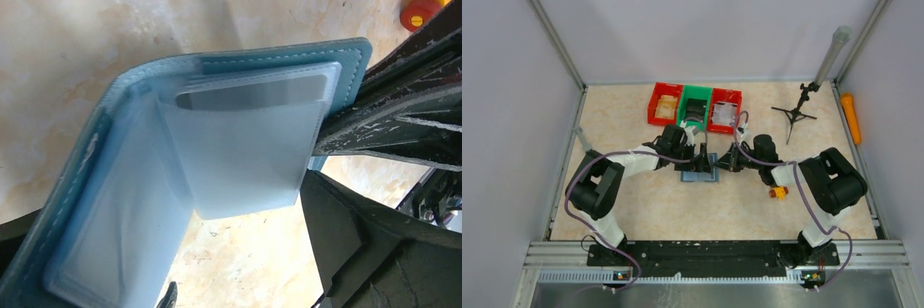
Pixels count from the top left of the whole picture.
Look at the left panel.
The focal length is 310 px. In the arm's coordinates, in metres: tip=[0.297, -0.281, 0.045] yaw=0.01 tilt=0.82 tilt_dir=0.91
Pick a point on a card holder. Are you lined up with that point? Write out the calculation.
Card holder: at (123, 181)
Where the gripper would land if lowered straight down: (215, 178)
Gap right in the image ≈ -0.051 m
Gap up in the image ≈ 0.019 m
Image right, in the arm's axes = (cos(yaw), sin(yaw)) = (cos(0.01), sin(0.01)) = (1.000, 0.010)
Image up, in the arm's axes = (-sin(yaw), cos(yaw)) = (-0.010, 1.000)
Move = gap right · image right + gap up · image up = -0.051 · (1.000, 0.010) + 0.019 · (-0.010, 1.000) = (-0.051, 0.018) m
New position = tip + move = (0.297, -0.281) + (-0.051, 0.018) = (0.246, -0.263) m
Length of the move = √((-0.051)² + 0.018²) = 0.054 m
Lined up (within 0.02 m)? 0.054 ≥ 0.02, so no
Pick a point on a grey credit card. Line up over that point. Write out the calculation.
Grey credit card: at (249, 95)
Where the gripper would land if lowered straight down: (215, 178)
Gap right in the image ≈ -0.009 m (as if seen from straight overhead; perspective puts the point's pixel right of the landing spot)
Gap up in the image ≈ 0.044 m
Image right, in the arm's axes = (cos(yaw), sin(yaw)) = (cos(0.01), sin(0.01)) = (1.000, 0.010)
Image up, in the arm's axes = (-sin(yaw), cos(yaw)) = (-0.010, 1.000)
Move = gap right · image right + gap up · image up = -0.009 · (1.000, 0.010) + 0.044 · (-0.010, 1.000) = (-0.009, 0.044) m
New position = tip + move = (0.297, -0.281) + (-0.009, 0.044) = (0.288, -0.237) m
Length of the move = √((-0.009)² + 0.044²) = 0.045 m
Lined up before moving (within 0.02 m)? 0.045 ≥ 0.02, so no
